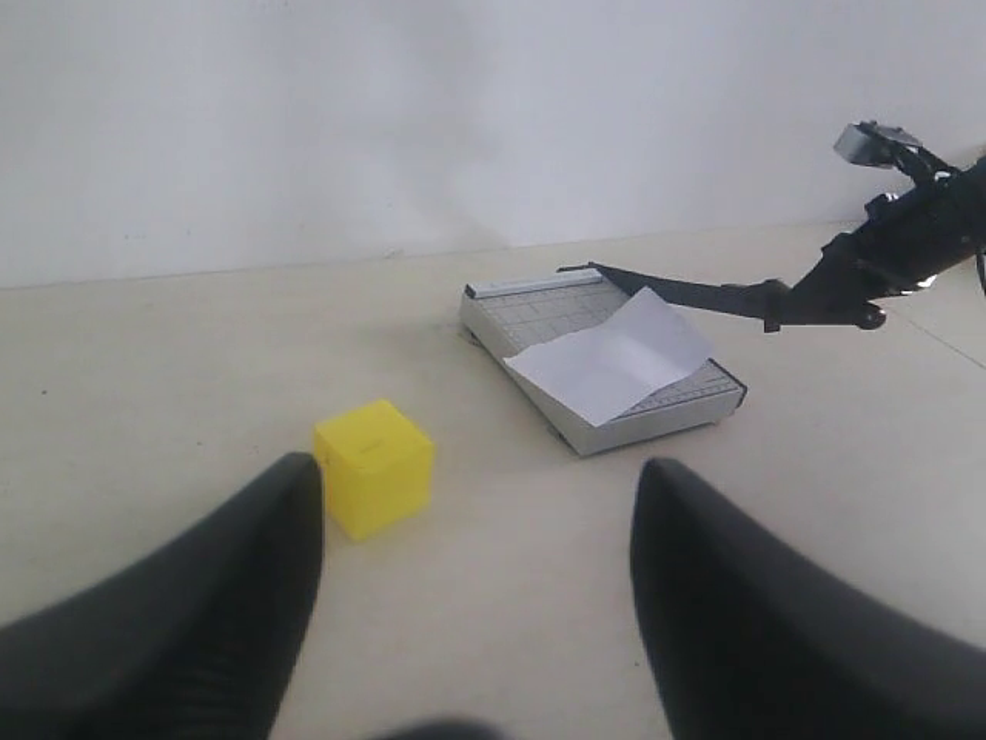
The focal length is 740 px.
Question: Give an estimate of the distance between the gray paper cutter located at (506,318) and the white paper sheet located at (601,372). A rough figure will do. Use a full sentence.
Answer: The vector from the gray paper cutter located at (506,318) to the white paper sheet located at (601,372) has a length of 0.11 m.

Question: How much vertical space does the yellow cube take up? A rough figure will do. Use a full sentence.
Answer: The yellow cube stands 0.06 m high.

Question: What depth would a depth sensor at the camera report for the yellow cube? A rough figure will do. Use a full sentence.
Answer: Measured from the camera, the yellow cube is 0.49 m away.

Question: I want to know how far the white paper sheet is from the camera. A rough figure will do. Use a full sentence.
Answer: Judging by eye, the white paper sheet is 0.66 m from the camera.

